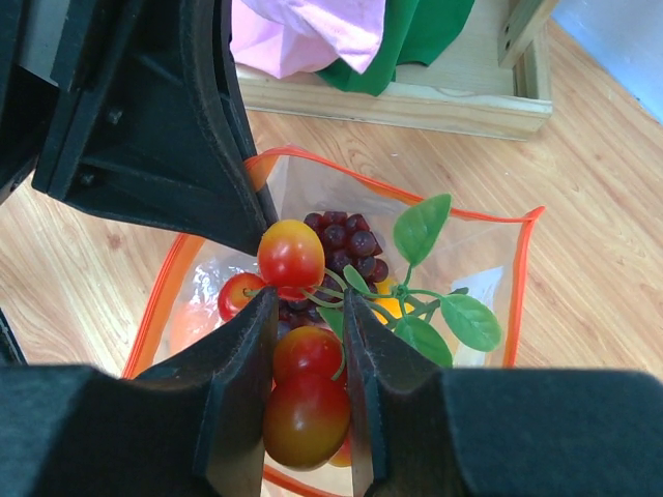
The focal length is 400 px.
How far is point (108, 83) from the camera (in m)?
0.105
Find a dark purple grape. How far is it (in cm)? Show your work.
Position in the image: (363, 243)
Opposite edges: (348, 243), (376, 243)
Span in the image = 376 - 348 = 28 px
True span ≈ 1.9 cm
Depth = focal length × true span / span in the image = 400 × 1.9 / 28 = 27.1 cm
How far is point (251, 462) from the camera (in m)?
0.090
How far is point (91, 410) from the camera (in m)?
0.035
